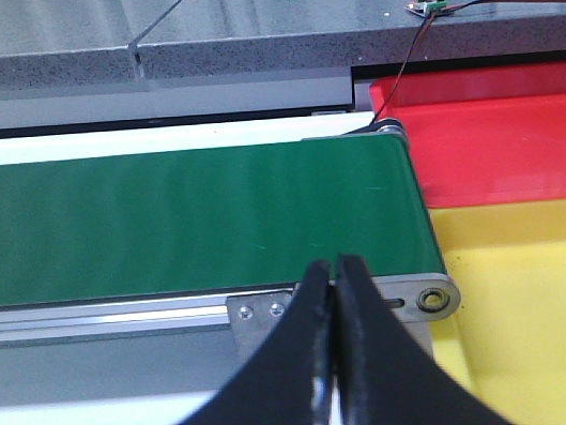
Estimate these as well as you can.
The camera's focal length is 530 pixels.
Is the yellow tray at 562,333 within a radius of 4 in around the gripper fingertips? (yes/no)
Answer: no
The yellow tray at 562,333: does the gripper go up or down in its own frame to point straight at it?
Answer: down
